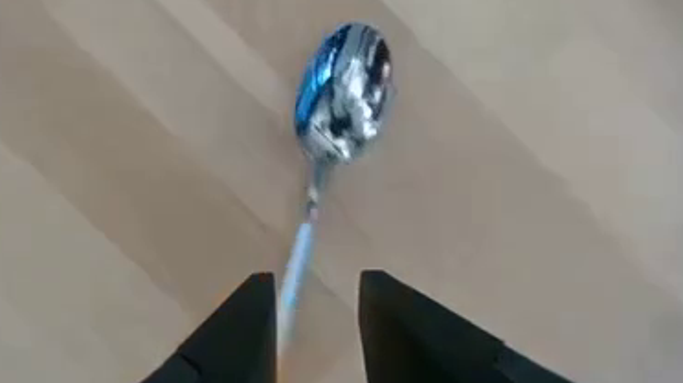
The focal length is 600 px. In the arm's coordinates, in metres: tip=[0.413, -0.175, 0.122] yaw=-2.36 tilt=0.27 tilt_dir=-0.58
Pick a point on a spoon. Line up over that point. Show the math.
Spoon: at (346, 90)
Where the gripper would land: (314, 215)
Error right in the image: about 0.010 m
Error up in the image: about 0.049 m
Image right, in the arm's axes = (cos(yaw), sin(yaw)) = (cos(-2.36), sin(-2.36)) = (-0.710, -0.704)
Image up, in the arm's axes = (-sin(yaw), cos(yaw)) = (0.704, -0.710)
Move = error right * image right + error up * image up = 0.010 * (-0.710, -0.704) + 0.049 * (0.704, -0.710) = (0.027, -0.042) m
Goal = tip + move = (0.413, -0.175) + (0.027, -0.042) = (0.440, -0.217) m
Length of the move = sqrt(0.027^2 + (-0.042)^2) = 0.050 m
Already lined up (within 0.02 m)? 0.050 >= 0.02, so no
